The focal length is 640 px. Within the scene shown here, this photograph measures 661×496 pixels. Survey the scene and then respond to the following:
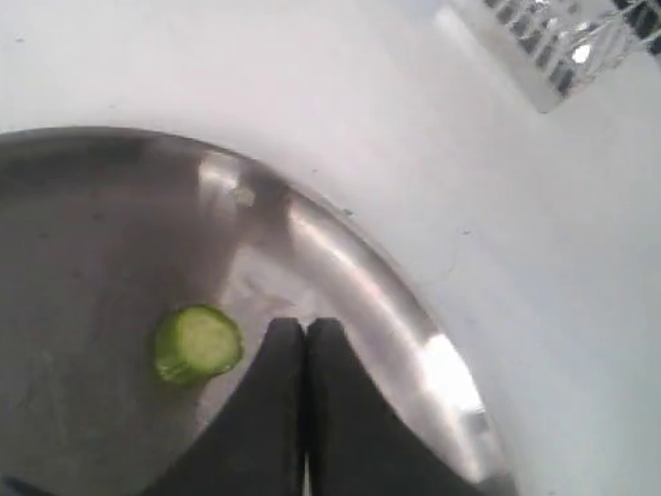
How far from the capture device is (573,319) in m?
0.35

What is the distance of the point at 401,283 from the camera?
0.26 meters

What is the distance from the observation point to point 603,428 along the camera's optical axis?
0.33 m

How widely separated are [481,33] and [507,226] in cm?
14.3

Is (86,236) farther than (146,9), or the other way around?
(146,9)

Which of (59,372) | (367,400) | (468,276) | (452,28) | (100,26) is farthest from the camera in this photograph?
(452,28)

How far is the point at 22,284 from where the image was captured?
18.4 centimetres

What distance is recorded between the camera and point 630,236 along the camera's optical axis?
436 mm

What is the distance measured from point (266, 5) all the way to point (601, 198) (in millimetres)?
259

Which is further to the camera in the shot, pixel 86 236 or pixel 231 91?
pixel 231 91

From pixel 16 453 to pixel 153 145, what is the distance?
10.3 centimetres

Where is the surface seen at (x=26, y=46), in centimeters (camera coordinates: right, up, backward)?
(-10.4, 6.9, -21.3)

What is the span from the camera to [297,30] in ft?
1.02

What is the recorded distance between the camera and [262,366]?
0.320 ft

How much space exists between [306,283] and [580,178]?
10.08 inches

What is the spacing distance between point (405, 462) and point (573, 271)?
32.5 cm

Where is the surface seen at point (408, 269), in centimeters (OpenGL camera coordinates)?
(3.4, -0.9, -28.9)

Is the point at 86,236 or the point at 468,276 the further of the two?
the point at 468,276

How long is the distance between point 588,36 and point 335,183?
1.091 feet

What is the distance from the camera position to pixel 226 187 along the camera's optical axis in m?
0.23

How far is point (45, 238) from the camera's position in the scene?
0.628 feet

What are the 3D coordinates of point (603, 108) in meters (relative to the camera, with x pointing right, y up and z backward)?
(0.208, 0.107, -0.503)

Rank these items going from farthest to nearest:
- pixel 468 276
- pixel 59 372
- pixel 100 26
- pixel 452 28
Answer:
pixel 452 28 → pixel 468 276 → pixel 100 26 → pixel 59 372
